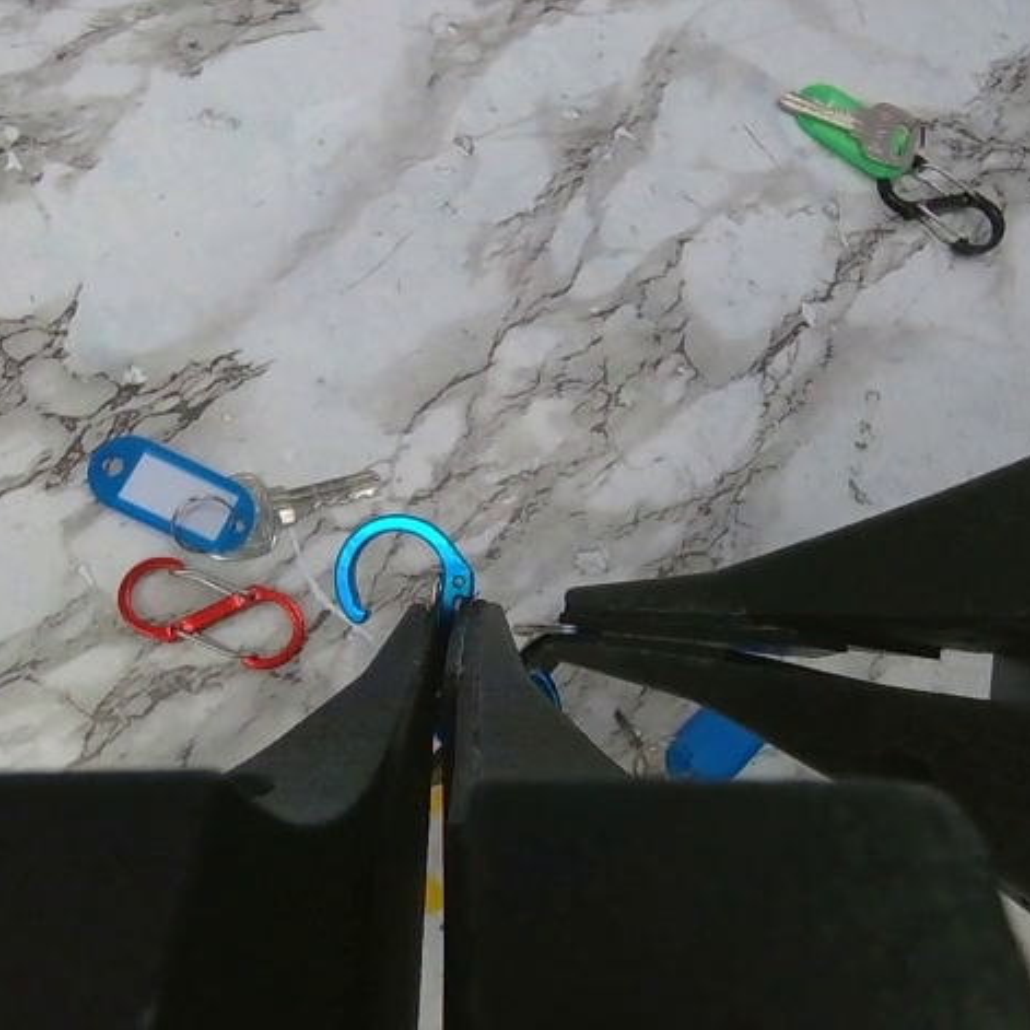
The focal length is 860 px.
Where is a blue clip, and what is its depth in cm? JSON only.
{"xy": [455, 587], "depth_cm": 14.5}
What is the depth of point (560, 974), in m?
0.029
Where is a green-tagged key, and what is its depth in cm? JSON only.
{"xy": [873, 138], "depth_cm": 31.4}
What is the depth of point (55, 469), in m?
0.240
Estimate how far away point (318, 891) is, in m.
0.048
